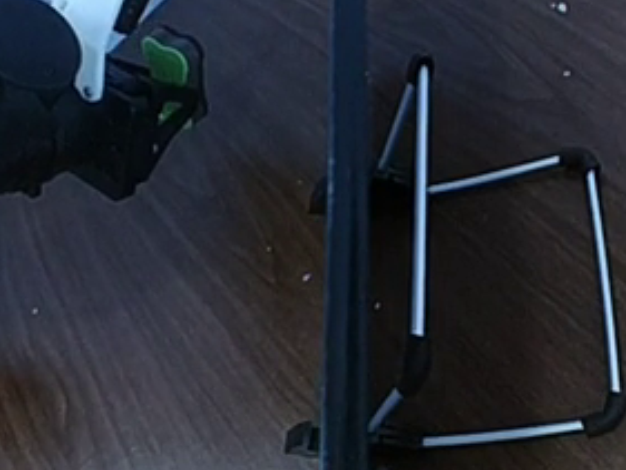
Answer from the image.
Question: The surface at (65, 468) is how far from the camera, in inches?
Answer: 19.1 in

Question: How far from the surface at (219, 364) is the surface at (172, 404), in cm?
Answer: 4.1 cm

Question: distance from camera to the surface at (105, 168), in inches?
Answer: 16.6 in

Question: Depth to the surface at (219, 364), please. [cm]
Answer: 46.5 cm

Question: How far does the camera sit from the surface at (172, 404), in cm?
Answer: 46.8 cm

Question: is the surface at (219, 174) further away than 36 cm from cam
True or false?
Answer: true

